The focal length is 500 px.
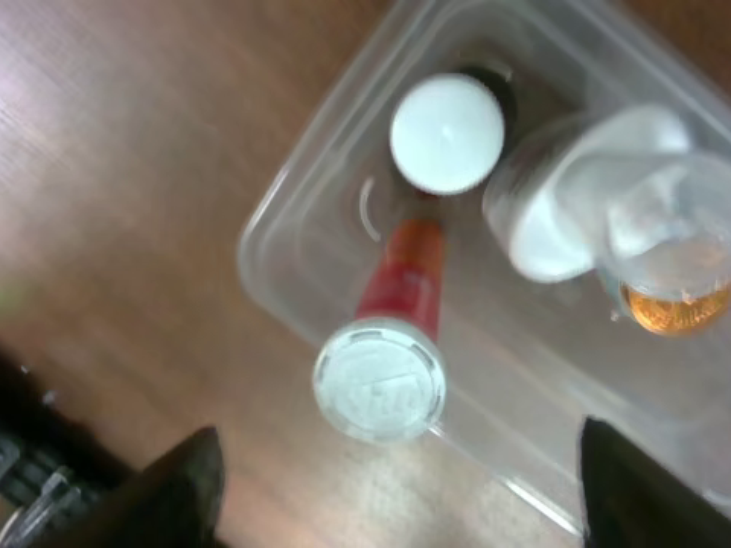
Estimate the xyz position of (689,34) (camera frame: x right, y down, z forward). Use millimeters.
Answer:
(141, -104, 208)

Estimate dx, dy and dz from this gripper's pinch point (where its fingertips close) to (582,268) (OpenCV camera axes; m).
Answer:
(0.063, -0.036, 0.053)

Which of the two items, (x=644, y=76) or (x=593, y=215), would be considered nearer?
(x=593, y=215)

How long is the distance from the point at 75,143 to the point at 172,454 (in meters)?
0.243

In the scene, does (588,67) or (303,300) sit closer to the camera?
(588,67)

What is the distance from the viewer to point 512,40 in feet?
0.722

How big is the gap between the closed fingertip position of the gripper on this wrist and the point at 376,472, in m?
0.226

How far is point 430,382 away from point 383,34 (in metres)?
0.174

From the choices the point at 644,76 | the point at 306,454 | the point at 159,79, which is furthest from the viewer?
the point at 306,454

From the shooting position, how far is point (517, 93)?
226 millimetres

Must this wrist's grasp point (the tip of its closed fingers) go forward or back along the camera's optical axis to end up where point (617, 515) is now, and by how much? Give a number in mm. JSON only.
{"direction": "back", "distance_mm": 18}

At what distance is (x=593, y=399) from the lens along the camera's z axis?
0.268 meters

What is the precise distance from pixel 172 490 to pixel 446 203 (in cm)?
19.8

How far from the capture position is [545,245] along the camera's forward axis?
147mm

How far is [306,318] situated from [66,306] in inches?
5.81

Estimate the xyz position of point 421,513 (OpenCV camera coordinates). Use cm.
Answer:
(3.5, 15.1, 30.9)

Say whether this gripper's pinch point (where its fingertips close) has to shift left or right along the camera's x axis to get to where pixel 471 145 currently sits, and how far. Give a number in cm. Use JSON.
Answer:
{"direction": "right", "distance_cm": 2.6}

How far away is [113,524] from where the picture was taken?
6.2 centimetres

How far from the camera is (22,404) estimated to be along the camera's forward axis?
321 mm

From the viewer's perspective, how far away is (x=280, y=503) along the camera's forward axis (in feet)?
1.056

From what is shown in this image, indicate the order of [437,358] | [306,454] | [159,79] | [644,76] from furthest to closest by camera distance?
[306,454]
[159,79]
[644,76]
[437,358]

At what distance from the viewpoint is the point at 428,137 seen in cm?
13.4

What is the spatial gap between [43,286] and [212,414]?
0.125 metres

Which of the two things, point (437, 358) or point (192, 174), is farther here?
point (192, 174)

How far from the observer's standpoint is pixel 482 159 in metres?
0.133

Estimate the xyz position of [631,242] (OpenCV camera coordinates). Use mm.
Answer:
(63, -7, 115)

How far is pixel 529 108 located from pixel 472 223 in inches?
2.35
